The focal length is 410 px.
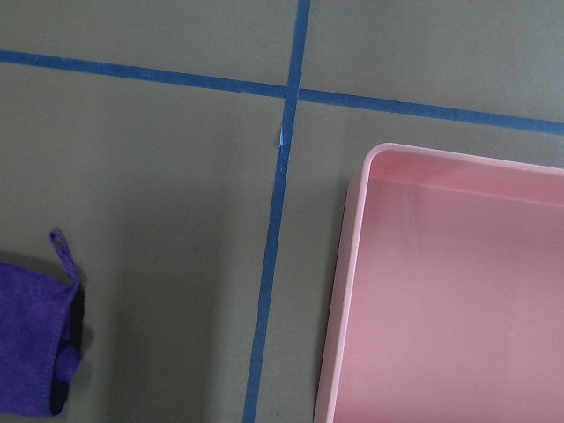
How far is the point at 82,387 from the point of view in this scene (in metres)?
0.34

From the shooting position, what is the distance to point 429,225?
33.8 cm

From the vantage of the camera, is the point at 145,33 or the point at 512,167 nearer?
the point at 512,167

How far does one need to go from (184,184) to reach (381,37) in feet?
0.67

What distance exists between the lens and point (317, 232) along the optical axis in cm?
34.2

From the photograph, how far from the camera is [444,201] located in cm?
33.8

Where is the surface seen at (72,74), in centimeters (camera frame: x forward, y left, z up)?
(33.9, 17.6, 11.3)

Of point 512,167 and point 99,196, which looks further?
point 99,196

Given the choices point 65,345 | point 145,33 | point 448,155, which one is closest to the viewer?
point 448,155

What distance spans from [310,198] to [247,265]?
0.08m

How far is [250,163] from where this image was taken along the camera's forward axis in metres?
0.34

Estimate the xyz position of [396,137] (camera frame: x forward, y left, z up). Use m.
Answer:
(0.341, -0.095, 0.061)

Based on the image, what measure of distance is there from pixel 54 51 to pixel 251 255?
237mm

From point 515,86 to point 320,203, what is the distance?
7.53 inches

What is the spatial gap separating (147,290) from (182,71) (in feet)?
0.61

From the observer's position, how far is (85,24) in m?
0.34

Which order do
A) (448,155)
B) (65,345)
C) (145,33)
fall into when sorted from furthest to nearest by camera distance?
(145,33), (65,345), (448,155)

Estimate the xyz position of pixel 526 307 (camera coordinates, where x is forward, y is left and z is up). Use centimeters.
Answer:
(33.6, -20.1, -8.0)

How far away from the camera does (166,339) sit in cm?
34.2

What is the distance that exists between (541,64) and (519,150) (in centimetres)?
7.5

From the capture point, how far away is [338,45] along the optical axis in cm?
34.0

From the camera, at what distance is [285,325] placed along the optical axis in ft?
1.12

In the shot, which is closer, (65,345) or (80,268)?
(65,345)
